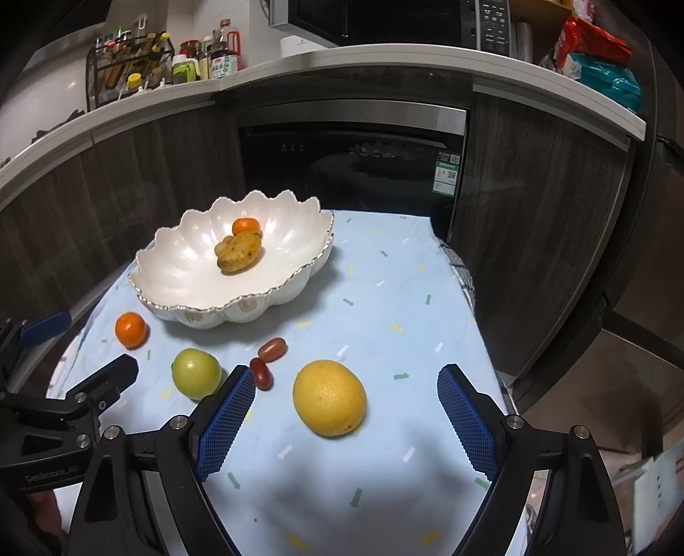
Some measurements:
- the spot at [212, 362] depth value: 0.204 meters
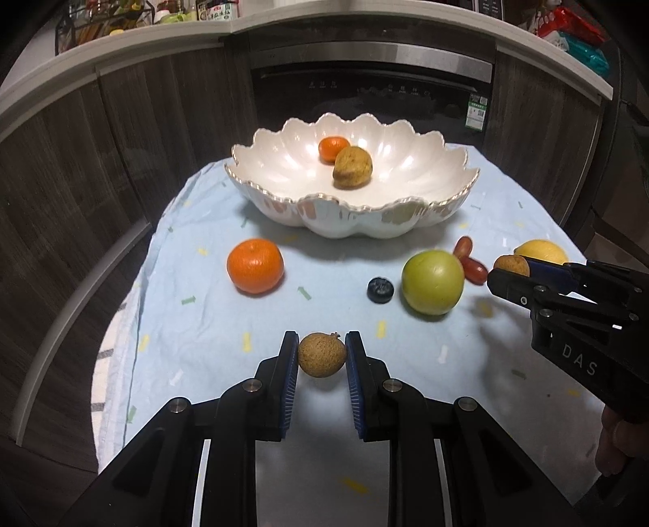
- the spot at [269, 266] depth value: 0.185 meters
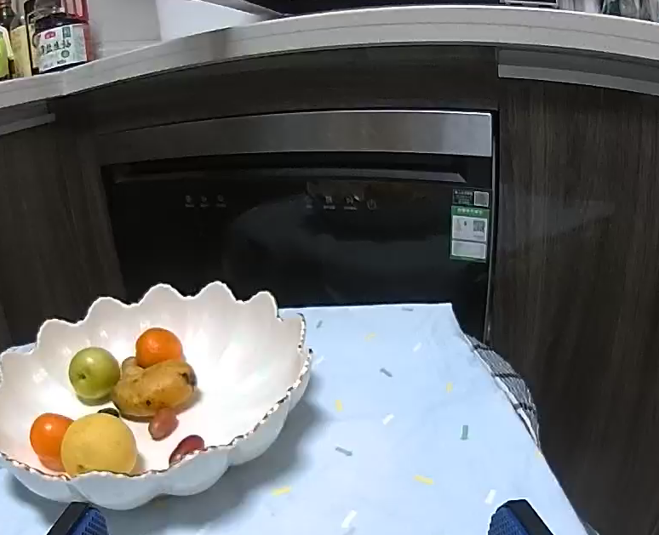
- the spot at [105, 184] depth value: 0.785 meters
